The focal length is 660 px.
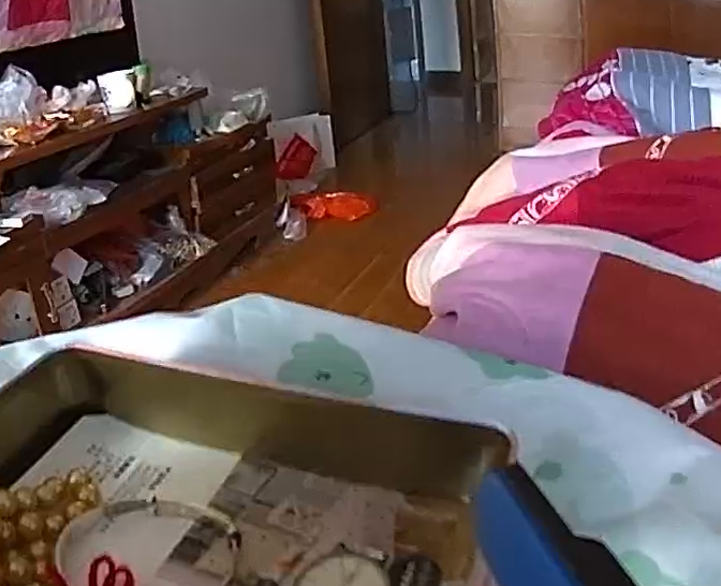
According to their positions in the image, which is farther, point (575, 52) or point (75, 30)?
point (575, 52)

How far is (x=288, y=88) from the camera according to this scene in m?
2.847

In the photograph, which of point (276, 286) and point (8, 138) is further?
point (276, 286)

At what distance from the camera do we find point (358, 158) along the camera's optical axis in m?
3.076

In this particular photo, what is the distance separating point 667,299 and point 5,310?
1.212 meters

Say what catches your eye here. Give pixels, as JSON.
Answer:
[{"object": "silver bangle", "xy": [151, 567]}]

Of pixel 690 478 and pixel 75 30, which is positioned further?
pixel 75 30

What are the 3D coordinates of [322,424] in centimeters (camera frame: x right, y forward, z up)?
(-1.4, 25.4, -5.1)

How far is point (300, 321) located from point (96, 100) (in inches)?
51.01

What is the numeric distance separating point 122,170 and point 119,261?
0.245 m

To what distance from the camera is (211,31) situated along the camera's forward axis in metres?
2.306

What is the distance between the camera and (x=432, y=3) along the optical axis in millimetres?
3924

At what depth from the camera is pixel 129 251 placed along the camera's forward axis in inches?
62.77

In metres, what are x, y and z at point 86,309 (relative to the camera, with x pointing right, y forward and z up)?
(-0.642, 1.454, -0.040)

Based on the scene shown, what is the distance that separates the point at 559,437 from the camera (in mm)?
266

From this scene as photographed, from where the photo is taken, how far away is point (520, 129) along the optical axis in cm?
294.2

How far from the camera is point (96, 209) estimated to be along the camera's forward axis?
1.404 meters

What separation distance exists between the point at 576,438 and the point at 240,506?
0.462ft
